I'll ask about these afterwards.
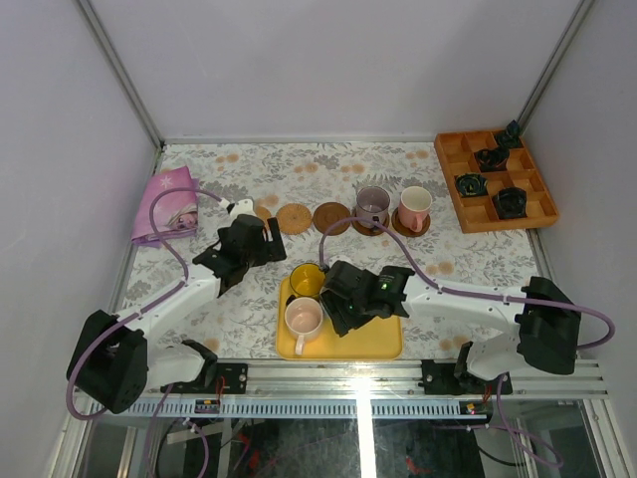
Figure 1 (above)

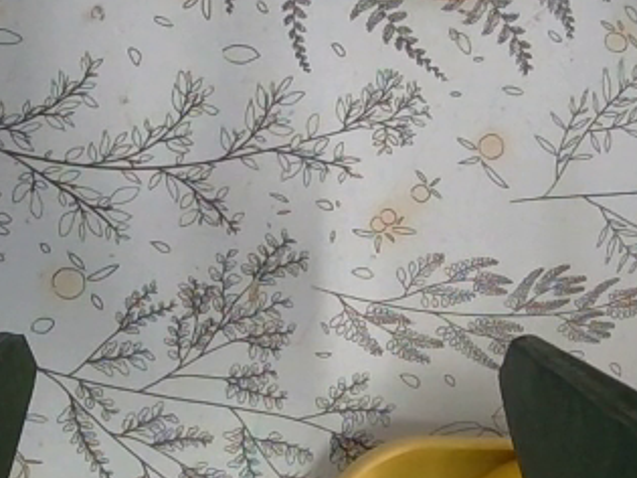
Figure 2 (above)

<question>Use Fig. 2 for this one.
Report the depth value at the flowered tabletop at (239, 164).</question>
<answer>approximately 229mm</answer>
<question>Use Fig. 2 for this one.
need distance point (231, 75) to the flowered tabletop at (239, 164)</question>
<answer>approximately 26mm</answer>
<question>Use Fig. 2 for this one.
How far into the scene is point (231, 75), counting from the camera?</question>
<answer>approximately 228mm</answer>
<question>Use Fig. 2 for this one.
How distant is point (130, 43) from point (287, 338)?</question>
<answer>approximately 97mm</answer>
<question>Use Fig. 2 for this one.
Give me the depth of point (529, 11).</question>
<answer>approximately 251mm</answer>
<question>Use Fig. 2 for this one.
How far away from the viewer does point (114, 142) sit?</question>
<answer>approximately 220mm</answer>
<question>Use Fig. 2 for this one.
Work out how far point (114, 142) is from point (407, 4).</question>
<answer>approximately 97mm</answer>
